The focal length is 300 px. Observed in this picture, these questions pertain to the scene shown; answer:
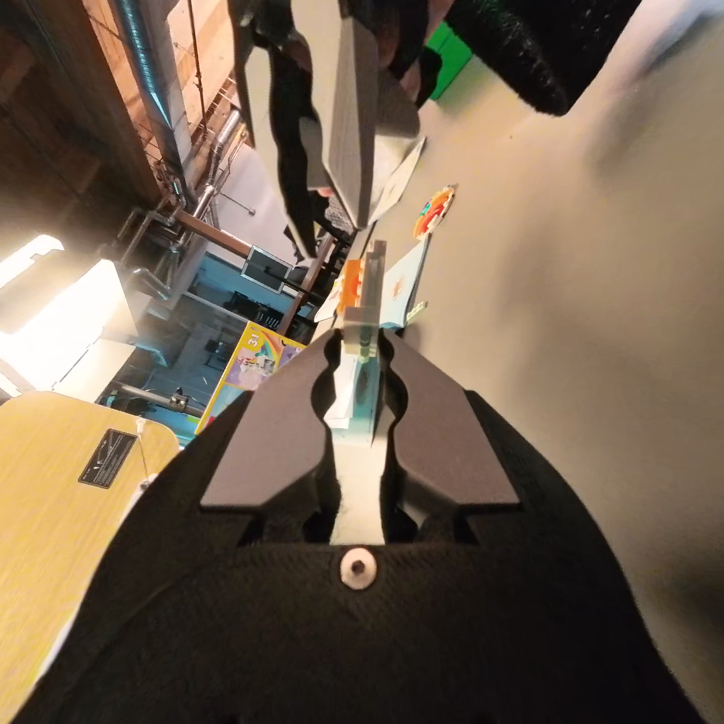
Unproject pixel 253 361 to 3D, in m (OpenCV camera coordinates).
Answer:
(-0.175, 0.000, 0.490)

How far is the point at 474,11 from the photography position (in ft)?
0.48

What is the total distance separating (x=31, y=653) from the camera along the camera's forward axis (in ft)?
1.06

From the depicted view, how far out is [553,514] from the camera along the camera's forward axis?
62 millimetres

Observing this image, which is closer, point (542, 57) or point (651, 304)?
point (651, 304)

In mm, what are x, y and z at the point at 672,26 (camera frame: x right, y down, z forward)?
(168, -181, 164)

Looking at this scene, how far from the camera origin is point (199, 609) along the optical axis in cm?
4.5

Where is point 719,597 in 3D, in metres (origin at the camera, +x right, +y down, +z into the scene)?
(0.089, 0.059, 0.076)

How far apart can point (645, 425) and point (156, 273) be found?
6.11 meters

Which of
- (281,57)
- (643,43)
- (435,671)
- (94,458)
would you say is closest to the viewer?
(435,671)

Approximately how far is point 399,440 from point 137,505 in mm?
59

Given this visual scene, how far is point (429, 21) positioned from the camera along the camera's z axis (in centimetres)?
14.6

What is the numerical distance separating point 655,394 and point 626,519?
0.141ft

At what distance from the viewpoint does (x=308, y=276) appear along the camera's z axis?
2.70m

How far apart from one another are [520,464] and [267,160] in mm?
171

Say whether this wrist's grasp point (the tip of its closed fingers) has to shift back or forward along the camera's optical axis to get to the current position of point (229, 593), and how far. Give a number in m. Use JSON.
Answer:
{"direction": "back", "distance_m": 0.105}

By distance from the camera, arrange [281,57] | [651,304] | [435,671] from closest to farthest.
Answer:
[435,671] < [651,304] < [281,57]

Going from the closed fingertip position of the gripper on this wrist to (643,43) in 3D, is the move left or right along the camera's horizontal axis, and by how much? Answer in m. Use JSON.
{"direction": "right", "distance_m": 0.165}

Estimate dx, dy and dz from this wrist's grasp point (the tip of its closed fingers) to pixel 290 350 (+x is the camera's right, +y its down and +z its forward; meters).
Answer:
(-0.123, -0.004, 0.366)

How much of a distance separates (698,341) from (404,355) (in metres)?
0.10

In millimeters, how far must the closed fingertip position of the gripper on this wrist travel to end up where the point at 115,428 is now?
444

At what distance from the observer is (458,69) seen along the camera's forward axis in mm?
550

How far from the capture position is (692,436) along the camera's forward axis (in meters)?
0.09

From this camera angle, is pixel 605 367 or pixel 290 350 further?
pixel 290 350

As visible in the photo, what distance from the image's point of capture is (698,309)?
0.339 feet

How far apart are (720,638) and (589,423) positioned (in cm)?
6.2

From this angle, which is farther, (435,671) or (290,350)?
(290,350)
